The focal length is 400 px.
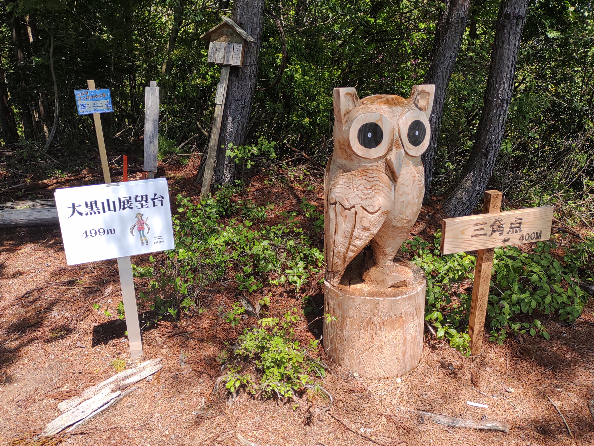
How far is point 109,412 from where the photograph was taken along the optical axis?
9.05ft

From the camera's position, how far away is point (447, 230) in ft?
8.97

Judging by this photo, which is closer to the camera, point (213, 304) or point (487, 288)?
point (487, 288)

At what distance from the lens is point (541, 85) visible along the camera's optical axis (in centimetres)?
700

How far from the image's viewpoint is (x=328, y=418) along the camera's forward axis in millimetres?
2775

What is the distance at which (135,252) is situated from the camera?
2926 mm

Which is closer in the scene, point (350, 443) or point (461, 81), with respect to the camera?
point (350, 443)

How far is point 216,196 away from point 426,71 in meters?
3.96

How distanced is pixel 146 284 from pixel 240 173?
94.9 inches

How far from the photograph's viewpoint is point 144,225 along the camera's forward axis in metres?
2.91

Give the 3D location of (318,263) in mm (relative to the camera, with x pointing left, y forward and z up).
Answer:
(-219, 4079, -416)

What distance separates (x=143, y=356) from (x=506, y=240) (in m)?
2.93

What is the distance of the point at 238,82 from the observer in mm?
5273

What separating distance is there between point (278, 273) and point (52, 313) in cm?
218

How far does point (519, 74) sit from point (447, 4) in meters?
3.05

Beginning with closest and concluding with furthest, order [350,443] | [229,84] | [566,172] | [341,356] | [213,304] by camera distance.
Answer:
[350,443] < [341,356] < [213,304] < [229,84] < [566,172]

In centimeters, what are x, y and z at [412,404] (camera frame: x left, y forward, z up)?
(-84, 292, -132)

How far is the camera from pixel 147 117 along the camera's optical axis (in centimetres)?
298

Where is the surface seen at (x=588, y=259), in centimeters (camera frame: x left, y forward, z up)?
(-307, 427, -39)

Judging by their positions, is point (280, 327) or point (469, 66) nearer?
point (280, 327)

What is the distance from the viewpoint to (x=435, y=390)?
3051 mm

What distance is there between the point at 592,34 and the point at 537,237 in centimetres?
491

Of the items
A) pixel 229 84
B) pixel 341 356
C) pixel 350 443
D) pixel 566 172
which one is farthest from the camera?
pixel 566 172
